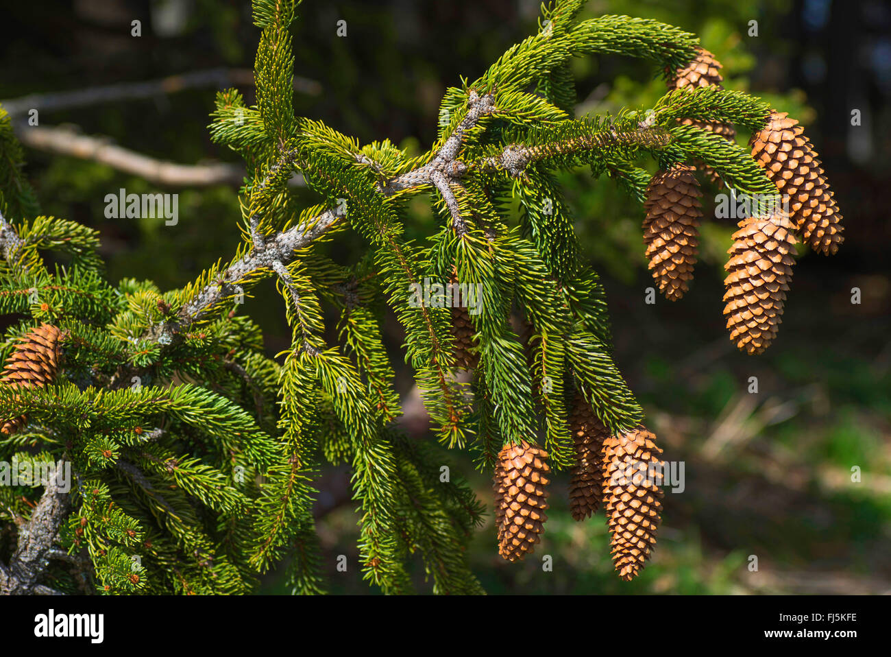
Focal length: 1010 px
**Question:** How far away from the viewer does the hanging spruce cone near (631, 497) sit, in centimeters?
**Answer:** 74.0 centimeters

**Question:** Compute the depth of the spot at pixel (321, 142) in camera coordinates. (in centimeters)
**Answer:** 75.4 centimeters

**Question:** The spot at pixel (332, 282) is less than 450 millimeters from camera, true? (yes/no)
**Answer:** no

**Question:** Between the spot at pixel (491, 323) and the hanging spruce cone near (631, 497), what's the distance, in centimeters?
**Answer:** 16.5 centimeters

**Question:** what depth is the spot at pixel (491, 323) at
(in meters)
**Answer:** 0.724 meters

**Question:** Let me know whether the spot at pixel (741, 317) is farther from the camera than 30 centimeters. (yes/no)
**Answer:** yes

